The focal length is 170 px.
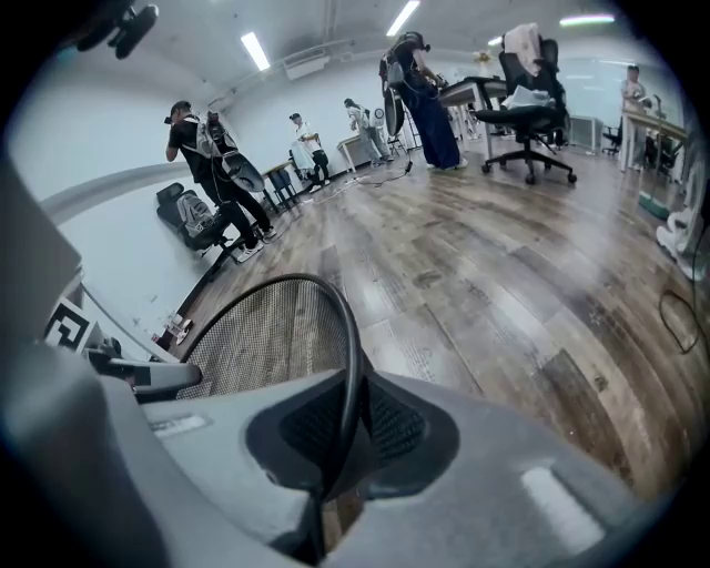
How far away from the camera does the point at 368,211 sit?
1.048 metres

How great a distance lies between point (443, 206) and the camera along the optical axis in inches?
29.13

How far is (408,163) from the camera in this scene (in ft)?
4.863

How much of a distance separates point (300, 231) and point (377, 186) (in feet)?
2.890

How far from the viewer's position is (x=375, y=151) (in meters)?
2.799

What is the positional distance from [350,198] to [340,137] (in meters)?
3.474

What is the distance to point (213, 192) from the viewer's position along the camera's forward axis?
3.361 ft

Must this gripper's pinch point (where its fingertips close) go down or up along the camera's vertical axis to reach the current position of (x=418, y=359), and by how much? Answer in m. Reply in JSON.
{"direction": "down", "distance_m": 0.096}

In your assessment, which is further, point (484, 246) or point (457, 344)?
point (484, 246)

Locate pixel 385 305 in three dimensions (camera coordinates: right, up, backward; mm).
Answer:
(79, -52, -445)

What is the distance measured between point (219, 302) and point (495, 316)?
1442mm

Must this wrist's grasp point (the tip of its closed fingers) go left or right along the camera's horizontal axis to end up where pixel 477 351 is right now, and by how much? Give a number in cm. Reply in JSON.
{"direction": "right", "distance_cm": 24.4}

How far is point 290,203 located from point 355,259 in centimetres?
341.5

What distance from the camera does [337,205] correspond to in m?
1.466

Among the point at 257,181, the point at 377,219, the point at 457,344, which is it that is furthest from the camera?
the point at 257,181

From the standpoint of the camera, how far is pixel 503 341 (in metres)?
0.259

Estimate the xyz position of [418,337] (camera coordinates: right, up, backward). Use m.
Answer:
(0.137, -0.113, -0.343)

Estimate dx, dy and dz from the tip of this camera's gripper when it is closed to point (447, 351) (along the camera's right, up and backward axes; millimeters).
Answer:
(191, -77, -191)

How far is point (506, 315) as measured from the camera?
0.288 metres

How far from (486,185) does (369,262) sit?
3.014 feet

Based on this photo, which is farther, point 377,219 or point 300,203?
point 300,203

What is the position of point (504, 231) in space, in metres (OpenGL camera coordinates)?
(0.527, 0.197, -0.461)

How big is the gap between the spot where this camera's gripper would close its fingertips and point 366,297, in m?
0.388

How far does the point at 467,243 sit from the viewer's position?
49.2cm

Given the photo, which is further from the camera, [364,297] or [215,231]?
[215,231]

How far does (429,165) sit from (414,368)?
6.345ft

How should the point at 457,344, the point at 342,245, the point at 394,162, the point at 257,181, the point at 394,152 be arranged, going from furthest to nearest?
the point at 394,152 > the point at 394,162 > the point at 257,181 > the point at 342,245 > the point at 457,344
